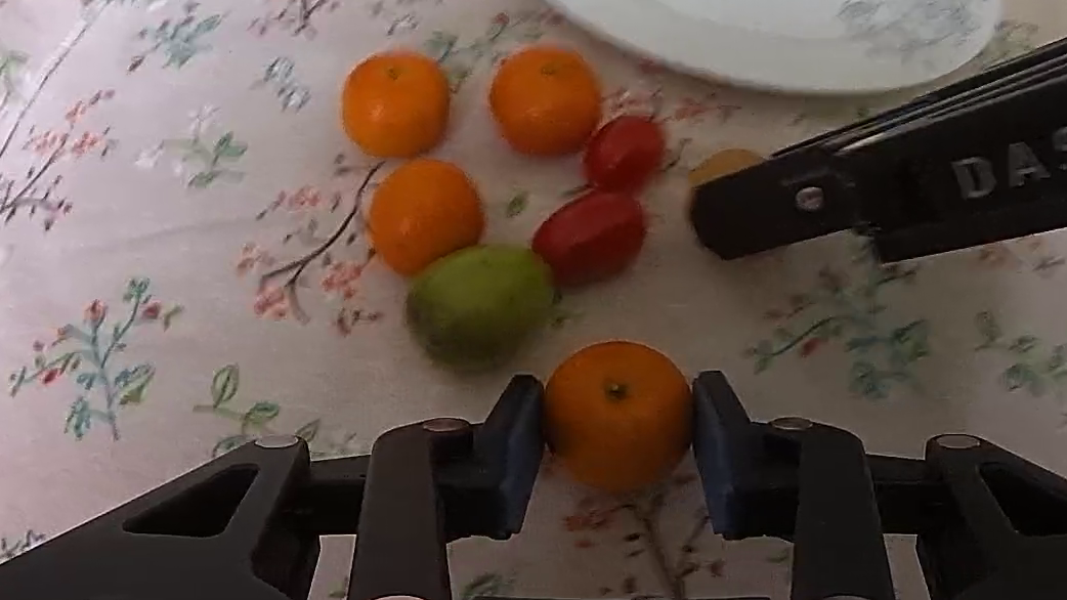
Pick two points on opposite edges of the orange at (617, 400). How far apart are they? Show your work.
Real span ≈ 2.9 cm
Opposite edges: (617, 341), (617, 494)
Span in pixels = 494 - 341 = 153 px
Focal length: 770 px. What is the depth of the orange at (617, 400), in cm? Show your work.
Distance from the camera = focal length · real span / span in pixels = 770 · 2.9 / 153 = 14.6 cm
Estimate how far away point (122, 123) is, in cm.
21.8
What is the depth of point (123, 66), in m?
0.235
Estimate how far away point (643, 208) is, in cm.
19.9
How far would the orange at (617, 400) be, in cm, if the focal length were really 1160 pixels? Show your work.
Distance from the camera = focal length · real span / span in pixels = 1160 · 2.9 / 153 = 22.0 cm
